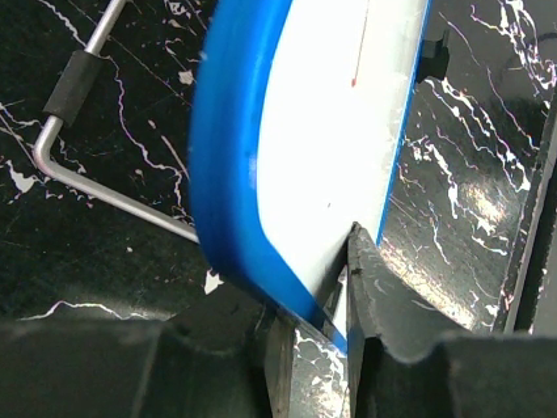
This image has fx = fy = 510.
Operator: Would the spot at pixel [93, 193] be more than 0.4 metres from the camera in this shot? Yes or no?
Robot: no
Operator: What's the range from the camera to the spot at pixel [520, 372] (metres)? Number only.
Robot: 0.032
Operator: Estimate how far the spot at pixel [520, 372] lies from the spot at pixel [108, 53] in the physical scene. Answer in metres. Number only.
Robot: 0.200
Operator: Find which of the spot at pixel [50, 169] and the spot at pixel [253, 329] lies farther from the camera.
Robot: spot at pixel [50, 169]
